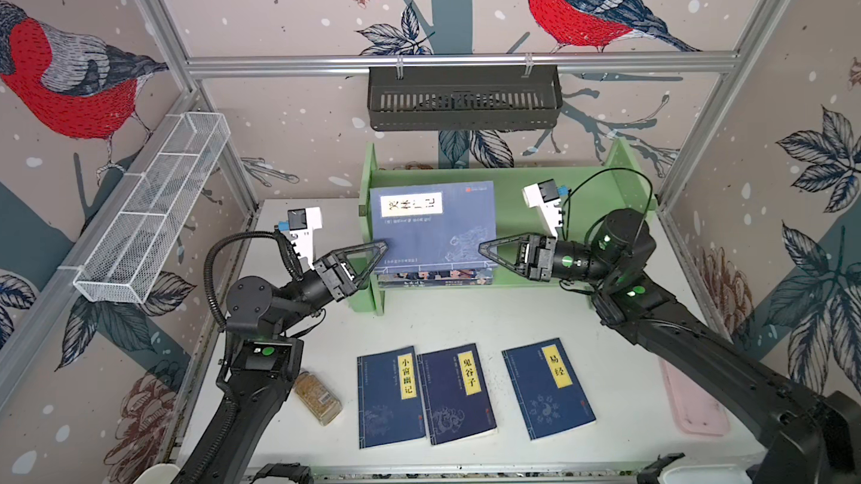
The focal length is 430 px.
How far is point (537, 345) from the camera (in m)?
0.94
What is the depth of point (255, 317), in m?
0.52
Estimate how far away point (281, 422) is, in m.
0.85
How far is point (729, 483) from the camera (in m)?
0.53
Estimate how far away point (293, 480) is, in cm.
64.2
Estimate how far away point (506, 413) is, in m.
0.85
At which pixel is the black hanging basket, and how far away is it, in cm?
(395, 101), 94.8 cm
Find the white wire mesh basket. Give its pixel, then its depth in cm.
(152, 214), 78.2 cm
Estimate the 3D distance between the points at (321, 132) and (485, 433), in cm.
79.3
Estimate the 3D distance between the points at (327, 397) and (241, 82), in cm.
72.6
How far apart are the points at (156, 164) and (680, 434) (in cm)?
110.6
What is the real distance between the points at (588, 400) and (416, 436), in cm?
34.6
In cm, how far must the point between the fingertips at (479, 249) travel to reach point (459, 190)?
9.3
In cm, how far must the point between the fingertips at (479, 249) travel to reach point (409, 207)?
12.2
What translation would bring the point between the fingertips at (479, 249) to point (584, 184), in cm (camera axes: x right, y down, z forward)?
14.7, -9.4, -2.7
